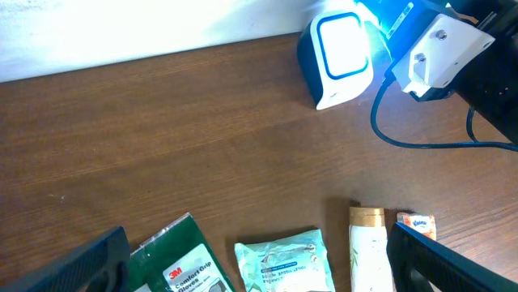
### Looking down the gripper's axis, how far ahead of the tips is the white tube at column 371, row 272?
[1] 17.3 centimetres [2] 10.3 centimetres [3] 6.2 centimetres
[1] 17.3 centimetres

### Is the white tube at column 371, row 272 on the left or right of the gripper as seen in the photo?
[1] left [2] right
[2] right

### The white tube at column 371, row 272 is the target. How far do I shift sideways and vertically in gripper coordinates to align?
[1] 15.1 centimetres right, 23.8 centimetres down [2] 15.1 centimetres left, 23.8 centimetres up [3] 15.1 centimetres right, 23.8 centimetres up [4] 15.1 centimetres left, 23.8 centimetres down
[1] 15.1 centimetres right, 23.8 centimetres down

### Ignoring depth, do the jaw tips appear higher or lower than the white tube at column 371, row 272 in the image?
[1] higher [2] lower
[1] higher

